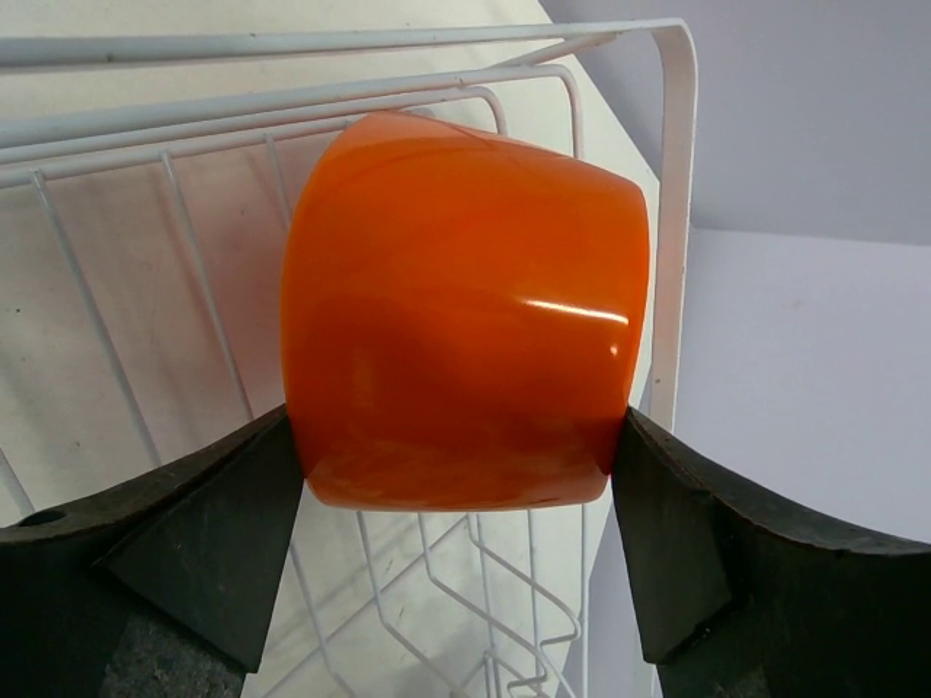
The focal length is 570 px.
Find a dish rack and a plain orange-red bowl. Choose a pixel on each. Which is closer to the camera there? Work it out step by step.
Dish rack: at (92, 181), depth ≈ 15.2 cm
Plain orange-red bowl: at (463, 284), depth ≈ 10.8 cm
Comparison: 10.8 < 15.2
Answer: plain orange-red bowl
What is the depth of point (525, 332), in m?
0.111
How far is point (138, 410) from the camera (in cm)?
17.3
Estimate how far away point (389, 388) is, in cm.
11.3
